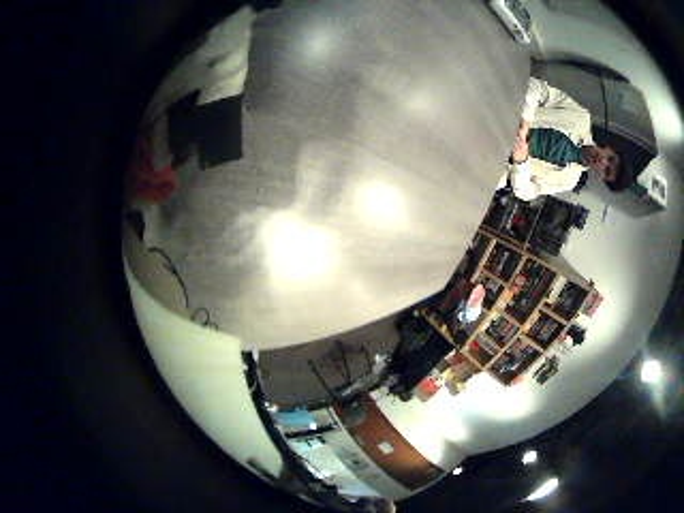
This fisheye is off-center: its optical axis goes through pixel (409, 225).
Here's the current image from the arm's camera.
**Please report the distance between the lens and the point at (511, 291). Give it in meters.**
1.43

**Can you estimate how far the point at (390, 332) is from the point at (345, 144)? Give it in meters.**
2.35

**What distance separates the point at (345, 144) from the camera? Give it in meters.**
0.13

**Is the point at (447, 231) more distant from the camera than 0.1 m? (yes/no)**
yes

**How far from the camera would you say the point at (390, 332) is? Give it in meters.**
1.92

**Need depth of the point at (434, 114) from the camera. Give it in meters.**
0.17

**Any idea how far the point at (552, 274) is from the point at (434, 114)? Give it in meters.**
1.92

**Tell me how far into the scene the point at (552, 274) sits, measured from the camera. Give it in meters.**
1.26

